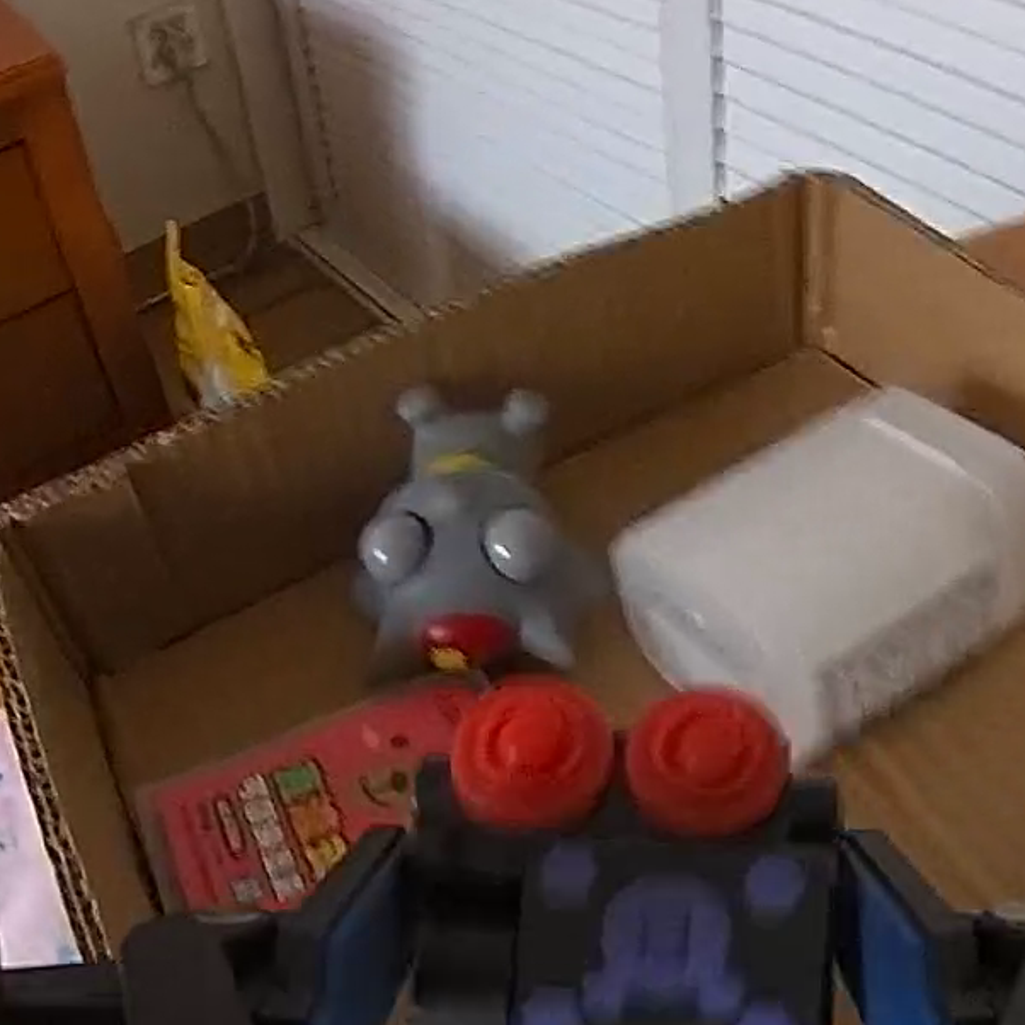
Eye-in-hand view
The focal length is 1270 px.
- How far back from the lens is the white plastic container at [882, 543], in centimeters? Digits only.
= 27.0
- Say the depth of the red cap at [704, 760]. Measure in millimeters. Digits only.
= 141
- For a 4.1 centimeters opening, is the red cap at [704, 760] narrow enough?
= Yes.
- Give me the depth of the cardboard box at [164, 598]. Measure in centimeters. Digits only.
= 31.2
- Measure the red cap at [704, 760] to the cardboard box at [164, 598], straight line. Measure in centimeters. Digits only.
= 21.4
